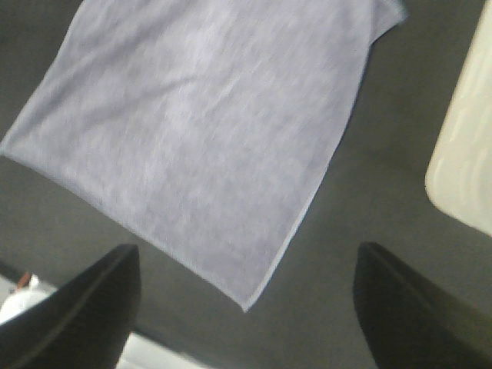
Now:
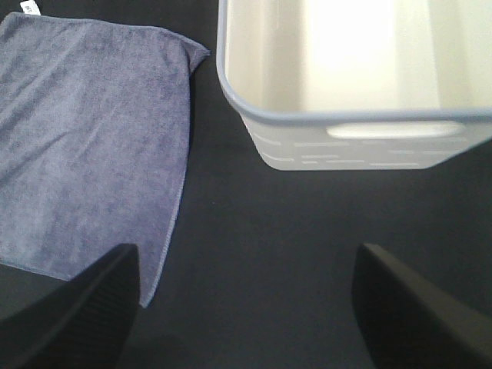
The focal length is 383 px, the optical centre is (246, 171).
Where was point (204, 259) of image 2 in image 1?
[320, 281]
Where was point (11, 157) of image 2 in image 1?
[127, 86]
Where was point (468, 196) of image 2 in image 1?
out of view
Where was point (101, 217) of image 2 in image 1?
[216, 194]
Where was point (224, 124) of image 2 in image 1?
[393, 128]
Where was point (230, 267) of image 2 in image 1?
[347, 300]
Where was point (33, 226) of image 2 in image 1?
[140, 178]
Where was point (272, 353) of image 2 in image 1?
out of view
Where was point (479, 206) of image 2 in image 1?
out of view
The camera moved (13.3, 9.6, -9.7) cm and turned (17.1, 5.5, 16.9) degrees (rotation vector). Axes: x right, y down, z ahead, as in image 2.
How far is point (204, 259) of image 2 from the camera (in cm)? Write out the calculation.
Same point in image 1: (320, 281)
Lens distortion: small
With the camera's turn undone = (320, 281) rotated by (-17.1, -5.5, -16.9) degrees = (340, 390)
Parallax in x = 340 - 204 = 136 px
Pixels from centre = 340 - 246 = 94 px
Depth = (focal length * move right - pixels from centre * move ahead) / parallax = (383 * 13.3 - 94 * (-9.7)) / 136 = (5093.9 - (-911.8)) / 136 = 6005.7 / 136 = 44.2 cm
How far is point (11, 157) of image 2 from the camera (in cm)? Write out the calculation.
Same point in image 1: (127, 86)
Lens distortion: small
With the camera's turn undone = (127, 86) rotated by (-17.1, -5.5, -16.9) degrees = (83, 244)
Parallax in y = 244 - 157 = 87 px
Pixels from centre = 244 - 171 = 73 px
Depth = (focal length * move down - pixels from centre * move ahead) / parallax = (383 * 9.6 - 73 * (-9.7)) / 87 = (3676.8 - (-708.1)) / 87 = 4384.9 / 87 = 50.4 cm
